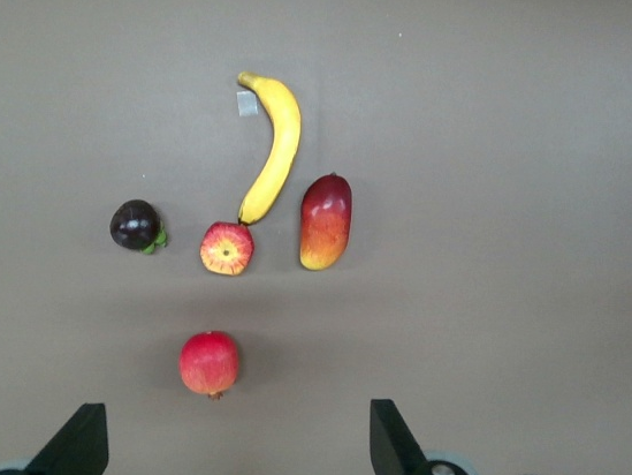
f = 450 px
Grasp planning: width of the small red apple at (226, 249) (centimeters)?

approx. 6.2 centimeters

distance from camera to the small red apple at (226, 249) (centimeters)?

approx. 53.8 centimeters

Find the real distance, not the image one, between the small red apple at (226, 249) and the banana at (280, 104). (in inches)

approx. 7.4 inches

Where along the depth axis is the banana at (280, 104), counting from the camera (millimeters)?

approx. 542 millimeters

